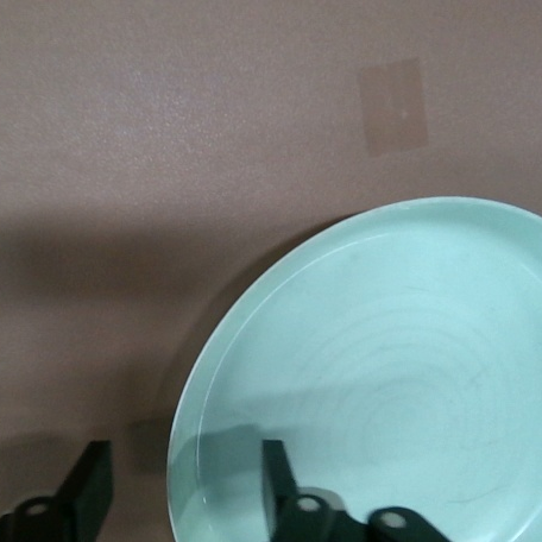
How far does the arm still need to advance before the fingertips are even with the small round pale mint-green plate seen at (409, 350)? around 0.5 inches
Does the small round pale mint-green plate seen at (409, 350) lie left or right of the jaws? right
